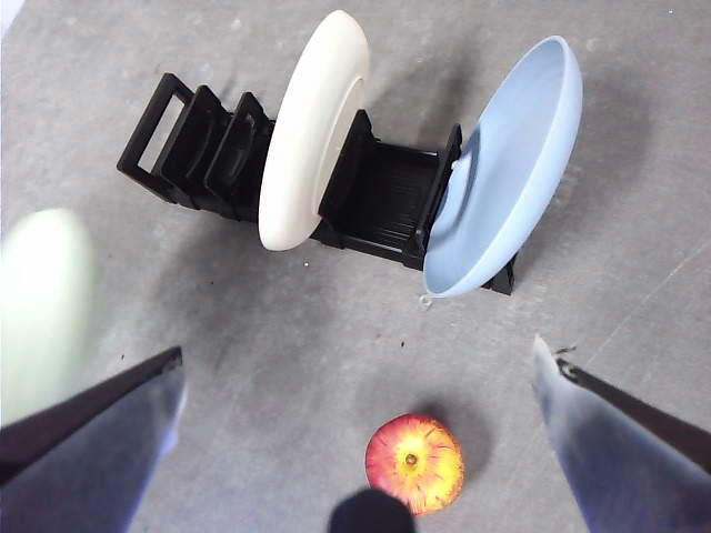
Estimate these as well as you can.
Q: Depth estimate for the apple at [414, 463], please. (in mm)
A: 355
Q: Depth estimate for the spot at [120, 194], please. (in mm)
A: 607
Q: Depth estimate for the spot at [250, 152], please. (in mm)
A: 512
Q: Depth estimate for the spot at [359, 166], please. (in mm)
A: 488
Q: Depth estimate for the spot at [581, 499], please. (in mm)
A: 109
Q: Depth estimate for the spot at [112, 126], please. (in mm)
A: 650
